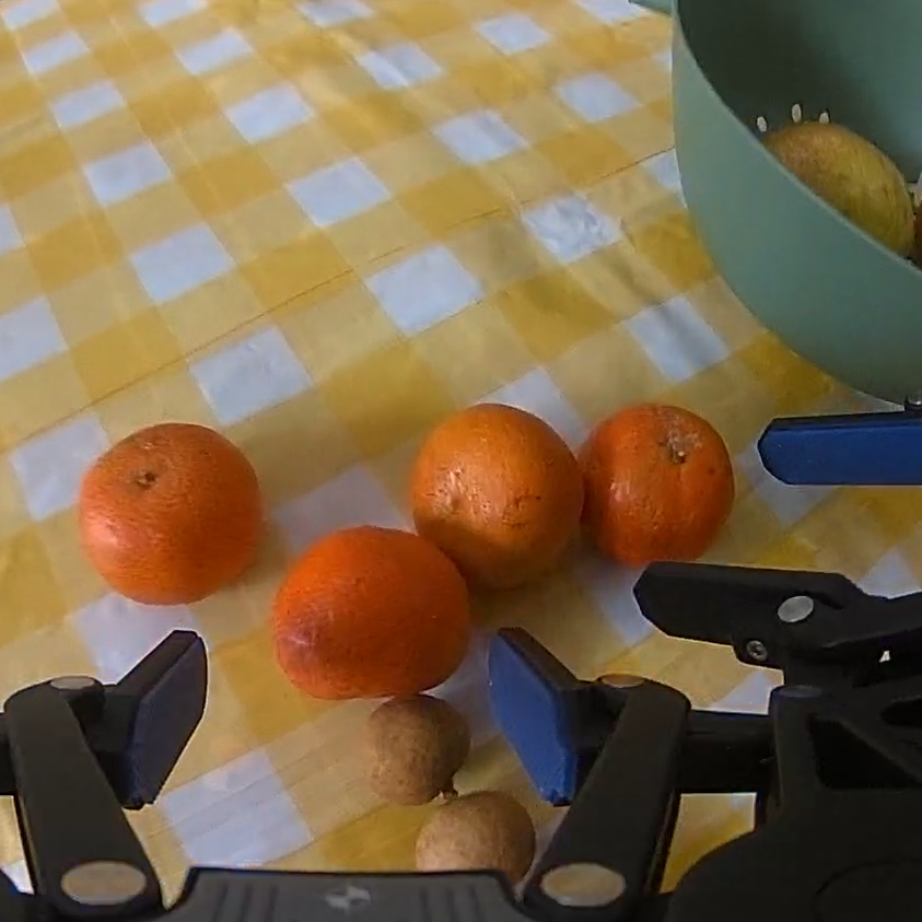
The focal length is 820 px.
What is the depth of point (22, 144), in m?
0.311
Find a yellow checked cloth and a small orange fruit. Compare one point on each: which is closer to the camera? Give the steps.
Yellow checked cloth: pixel (308, 178), depth: about 29.0 cm
Small orange fruit: pixel (168, 509), depth: about 19.1 cm
Comparison: 19.1 < 29.0
Answer: small orange fruit
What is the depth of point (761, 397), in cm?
23.9
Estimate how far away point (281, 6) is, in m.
0.353
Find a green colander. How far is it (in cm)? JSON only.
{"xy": [777, 31], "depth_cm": 26.7}
